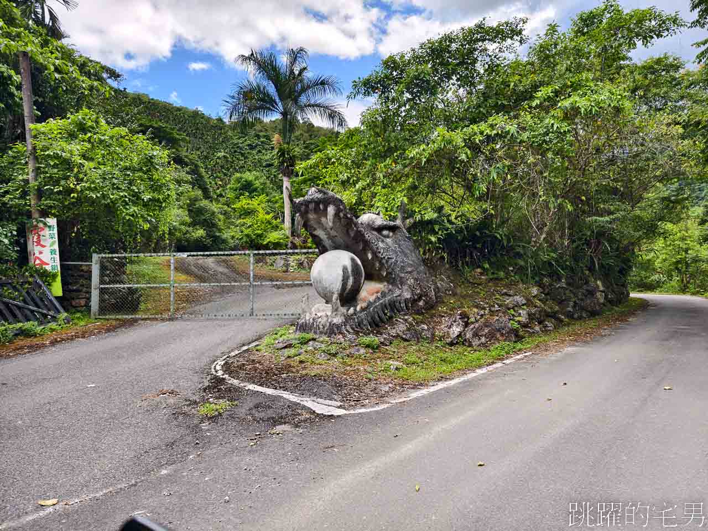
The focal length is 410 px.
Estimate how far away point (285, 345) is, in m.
6.406
